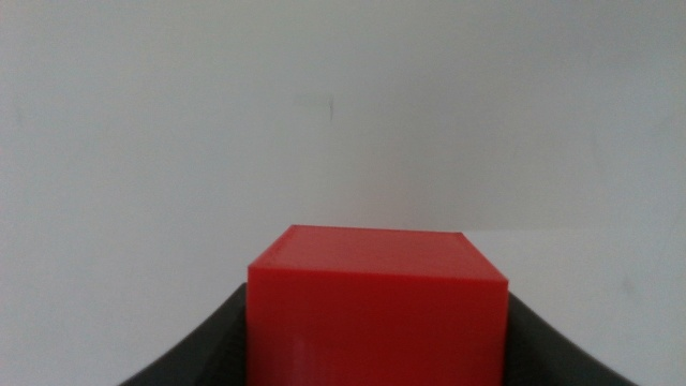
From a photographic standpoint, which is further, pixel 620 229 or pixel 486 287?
pixel 620 229

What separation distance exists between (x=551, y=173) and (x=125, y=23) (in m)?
0.167

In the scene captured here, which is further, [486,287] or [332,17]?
[332,17]

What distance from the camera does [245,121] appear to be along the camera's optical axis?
0.180 m

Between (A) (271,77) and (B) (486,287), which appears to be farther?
(A) (271,77)

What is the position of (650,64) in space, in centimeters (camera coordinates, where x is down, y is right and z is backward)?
(-4.9, 11.8, -18.3)

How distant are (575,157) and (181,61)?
151 mm

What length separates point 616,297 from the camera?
18.6cm

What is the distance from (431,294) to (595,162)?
0.410ft

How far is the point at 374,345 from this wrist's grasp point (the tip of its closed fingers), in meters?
0.025

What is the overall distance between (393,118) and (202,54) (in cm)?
7.5

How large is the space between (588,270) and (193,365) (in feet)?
0.523

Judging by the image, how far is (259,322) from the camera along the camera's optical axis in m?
0.097

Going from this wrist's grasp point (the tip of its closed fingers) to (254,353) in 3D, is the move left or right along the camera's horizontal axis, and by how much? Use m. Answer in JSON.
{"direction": "left", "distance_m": 0.024}

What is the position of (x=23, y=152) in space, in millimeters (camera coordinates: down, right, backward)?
(-16, -115, -179)

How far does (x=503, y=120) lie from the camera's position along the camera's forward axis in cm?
18.3

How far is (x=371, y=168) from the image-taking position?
0.182m

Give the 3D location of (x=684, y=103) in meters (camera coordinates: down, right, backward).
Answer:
(-0.035, 0.132, -0.184)

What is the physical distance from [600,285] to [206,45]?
6.84 inches

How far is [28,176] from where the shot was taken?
17.9 cm

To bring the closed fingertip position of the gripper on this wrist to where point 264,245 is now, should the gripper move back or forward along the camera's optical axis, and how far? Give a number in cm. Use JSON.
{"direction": "forward", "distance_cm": 6.4}

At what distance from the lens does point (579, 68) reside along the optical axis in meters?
0.182

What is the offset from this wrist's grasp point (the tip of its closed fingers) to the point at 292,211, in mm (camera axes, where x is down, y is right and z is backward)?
(-26, -24, -63)

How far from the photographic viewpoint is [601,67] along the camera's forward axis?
0.599 ft

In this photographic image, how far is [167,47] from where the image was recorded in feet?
0.586
